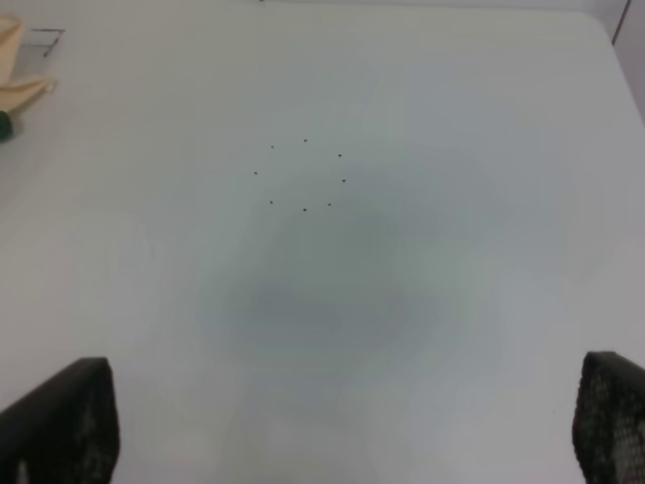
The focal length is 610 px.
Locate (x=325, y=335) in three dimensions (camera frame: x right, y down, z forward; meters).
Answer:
(0.000, 0.064, 0.425)

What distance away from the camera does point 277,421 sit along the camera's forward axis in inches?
15.16

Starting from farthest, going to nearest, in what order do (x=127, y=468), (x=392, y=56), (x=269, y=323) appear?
1. (x=392, y=56)
2. (x=269, y=323)
3. (x=127, y=468)

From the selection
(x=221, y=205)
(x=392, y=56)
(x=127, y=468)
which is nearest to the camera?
(x=127, y=468)

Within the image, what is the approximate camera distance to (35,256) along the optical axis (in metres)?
0.47

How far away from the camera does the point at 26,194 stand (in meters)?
0.51

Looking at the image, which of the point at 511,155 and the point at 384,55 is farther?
the point at 384,55

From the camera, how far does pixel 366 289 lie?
45.0cm

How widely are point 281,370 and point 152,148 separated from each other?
0.25 m

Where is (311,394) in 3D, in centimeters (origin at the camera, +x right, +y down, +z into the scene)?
(-0.8, 9.8, 39.7)

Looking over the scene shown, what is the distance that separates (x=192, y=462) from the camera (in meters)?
0.37

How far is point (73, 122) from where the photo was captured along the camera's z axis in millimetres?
569

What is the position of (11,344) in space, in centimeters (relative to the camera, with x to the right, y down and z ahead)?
(-21.2, 6.9, 41.9)

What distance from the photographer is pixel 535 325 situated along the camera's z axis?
432 millimetres

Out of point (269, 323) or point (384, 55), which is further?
point (384, 55)

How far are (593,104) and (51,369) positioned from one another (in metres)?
0.52

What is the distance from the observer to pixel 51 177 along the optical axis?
523 mm

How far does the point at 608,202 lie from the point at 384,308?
0.22 meters

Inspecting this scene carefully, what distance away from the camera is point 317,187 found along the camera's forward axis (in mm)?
518

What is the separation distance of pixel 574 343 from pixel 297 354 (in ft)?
0.62

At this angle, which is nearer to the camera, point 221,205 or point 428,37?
point 221,205

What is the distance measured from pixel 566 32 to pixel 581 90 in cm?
10.5

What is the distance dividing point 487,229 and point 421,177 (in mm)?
74
